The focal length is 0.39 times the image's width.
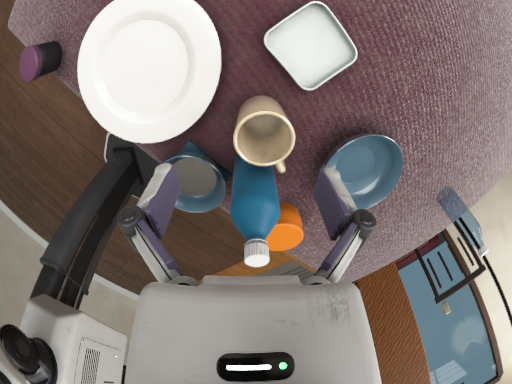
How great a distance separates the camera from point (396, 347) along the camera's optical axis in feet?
3.655

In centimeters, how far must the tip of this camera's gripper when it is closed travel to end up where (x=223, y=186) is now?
22.5

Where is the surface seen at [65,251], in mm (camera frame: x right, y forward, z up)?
(-607, 420, -189)

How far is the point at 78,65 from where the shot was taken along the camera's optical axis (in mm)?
196

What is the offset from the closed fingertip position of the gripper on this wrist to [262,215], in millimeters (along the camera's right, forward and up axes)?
(13, 104, -37)

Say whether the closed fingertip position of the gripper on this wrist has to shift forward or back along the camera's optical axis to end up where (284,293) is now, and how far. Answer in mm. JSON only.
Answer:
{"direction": "back", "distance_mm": 83}

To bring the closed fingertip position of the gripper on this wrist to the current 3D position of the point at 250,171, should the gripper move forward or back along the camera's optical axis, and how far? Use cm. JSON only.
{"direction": "forward", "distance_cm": 15.1}

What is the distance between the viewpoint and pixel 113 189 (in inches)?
28.58

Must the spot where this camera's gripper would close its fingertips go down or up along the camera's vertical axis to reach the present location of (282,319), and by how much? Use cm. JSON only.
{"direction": "down", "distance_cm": 4.3}

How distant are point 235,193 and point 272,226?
0.215 ft

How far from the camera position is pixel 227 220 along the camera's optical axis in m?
1.602

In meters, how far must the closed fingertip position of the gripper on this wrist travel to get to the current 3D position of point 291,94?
0.215

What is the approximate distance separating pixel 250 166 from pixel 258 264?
5.63 inches

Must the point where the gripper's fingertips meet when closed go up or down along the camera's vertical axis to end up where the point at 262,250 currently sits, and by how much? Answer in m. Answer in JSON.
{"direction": "down", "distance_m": 0.072}

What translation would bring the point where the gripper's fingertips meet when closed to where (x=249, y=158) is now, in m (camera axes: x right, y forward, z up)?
(-0.003, 0.127, 0.035)

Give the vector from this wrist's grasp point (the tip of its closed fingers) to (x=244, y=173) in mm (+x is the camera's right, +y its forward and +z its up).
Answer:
(-11, 152, 17)

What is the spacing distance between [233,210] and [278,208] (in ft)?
0.190

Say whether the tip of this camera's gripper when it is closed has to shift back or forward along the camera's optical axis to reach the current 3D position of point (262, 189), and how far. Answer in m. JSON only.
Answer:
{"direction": "forward", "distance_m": 0.122}

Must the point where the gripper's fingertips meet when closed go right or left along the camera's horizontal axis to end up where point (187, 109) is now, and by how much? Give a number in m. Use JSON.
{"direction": "left", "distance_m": 0.099}

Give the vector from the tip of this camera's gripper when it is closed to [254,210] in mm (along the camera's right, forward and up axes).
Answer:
(4, 104, -31)
